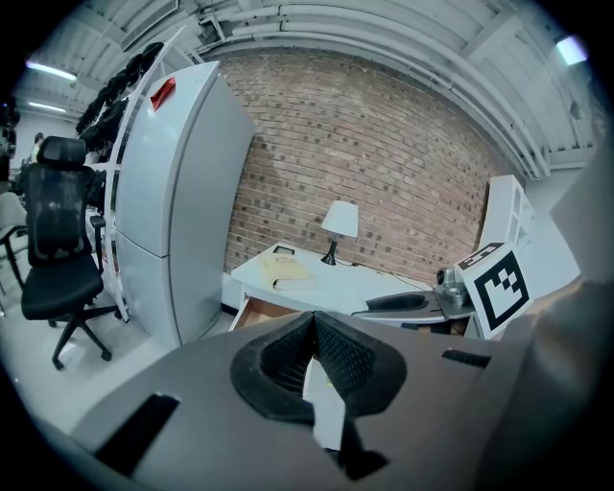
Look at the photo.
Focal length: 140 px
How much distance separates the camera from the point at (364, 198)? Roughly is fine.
96 cm

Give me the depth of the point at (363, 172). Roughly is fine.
92 cm

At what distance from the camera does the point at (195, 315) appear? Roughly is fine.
75 cm

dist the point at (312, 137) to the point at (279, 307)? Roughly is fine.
108 cm

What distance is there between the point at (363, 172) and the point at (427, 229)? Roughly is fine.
69 cm

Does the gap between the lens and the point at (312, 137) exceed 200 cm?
No

